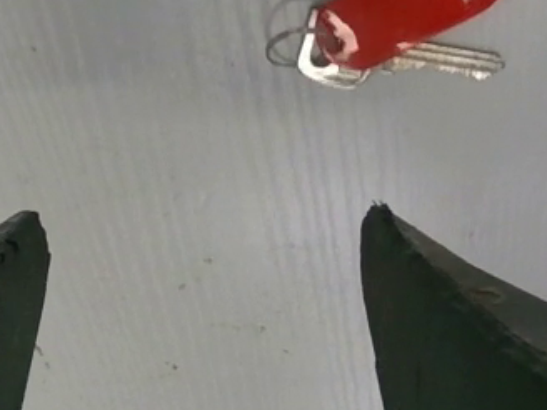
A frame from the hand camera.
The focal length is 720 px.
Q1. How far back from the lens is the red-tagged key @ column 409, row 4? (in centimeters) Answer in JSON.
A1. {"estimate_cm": 17.3}

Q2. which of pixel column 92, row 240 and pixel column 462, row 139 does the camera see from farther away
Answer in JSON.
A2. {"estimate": "pixel column 92, row 240"}

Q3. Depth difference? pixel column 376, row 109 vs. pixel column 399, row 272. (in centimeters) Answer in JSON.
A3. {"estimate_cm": 8.0}

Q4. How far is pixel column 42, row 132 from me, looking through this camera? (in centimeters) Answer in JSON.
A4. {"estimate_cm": 20.5}

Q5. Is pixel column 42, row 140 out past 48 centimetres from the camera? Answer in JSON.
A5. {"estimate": false}

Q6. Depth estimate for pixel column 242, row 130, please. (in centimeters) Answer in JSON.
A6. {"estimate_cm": 20.4}

